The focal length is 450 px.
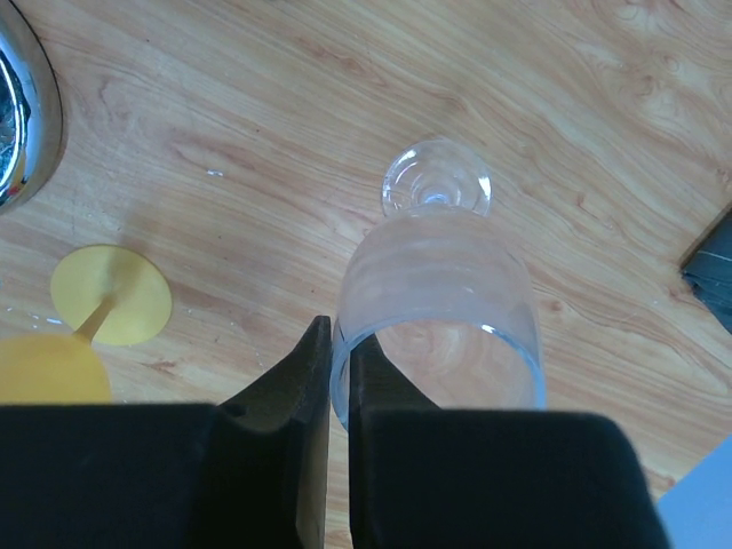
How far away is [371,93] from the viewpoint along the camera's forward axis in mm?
254

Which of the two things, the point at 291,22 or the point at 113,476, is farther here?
the point at 291,22

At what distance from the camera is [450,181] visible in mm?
282

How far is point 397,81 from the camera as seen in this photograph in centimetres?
25.3

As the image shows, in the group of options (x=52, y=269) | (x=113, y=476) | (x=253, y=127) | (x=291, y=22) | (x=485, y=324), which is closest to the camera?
(x=113, y=476)

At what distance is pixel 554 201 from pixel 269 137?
19.0 cm

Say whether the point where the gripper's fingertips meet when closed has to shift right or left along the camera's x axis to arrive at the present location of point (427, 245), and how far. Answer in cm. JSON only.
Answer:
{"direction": "right", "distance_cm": 2.7}

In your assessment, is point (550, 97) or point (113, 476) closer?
point (113, 476)

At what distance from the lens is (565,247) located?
1.032ft

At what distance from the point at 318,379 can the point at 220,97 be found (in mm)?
206

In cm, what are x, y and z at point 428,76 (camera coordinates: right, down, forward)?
(3.8, -11.2, 25.3)

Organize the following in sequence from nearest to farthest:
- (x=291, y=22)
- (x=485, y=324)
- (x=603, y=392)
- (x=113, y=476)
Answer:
(x=113, y=476) < (x=485, y=324) < (x=291, y=22) < (x=603, y=392)

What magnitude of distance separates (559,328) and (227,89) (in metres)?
0.289

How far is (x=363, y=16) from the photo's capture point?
237mm

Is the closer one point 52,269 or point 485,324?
point 485,324

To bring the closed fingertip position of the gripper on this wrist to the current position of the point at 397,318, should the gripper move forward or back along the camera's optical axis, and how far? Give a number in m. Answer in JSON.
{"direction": "back", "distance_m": 0.029}

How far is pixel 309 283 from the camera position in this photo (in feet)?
0.994

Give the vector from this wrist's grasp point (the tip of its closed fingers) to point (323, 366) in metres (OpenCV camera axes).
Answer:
(-0.003, 0.002, -0.047)

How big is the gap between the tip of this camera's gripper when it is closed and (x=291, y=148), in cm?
15.1

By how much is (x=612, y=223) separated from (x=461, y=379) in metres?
0.227

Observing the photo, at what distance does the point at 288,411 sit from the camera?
74mm

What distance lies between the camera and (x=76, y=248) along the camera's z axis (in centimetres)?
27.4

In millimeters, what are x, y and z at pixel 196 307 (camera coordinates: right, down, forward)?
(-113, 24, 301)

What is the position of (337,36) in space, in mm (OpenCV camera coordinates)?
(-13, -127, 239)

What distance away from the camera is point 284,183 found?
0.891 ft

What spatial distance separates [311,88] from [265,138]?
0.127ft

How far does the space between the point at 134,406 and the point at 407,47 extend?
0.255m
